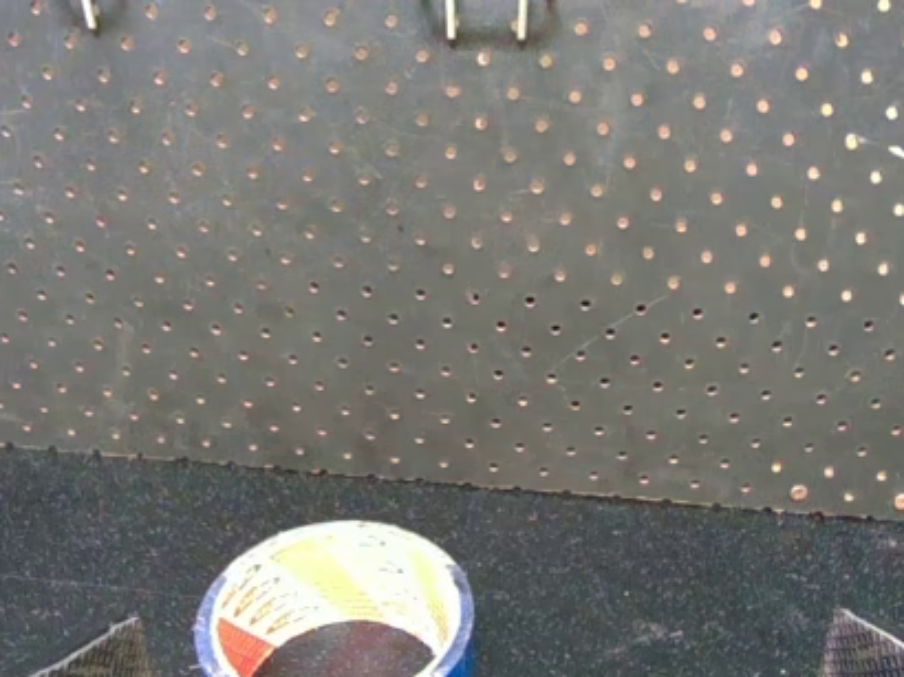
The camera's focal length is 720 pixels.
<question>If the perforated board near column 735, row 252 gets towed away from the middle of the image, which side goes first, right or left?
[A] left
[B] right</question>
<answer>B</answer>
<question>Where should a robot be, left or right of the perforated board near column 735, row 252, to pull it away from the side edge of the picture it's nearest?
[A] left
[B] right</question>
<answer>A</answer>
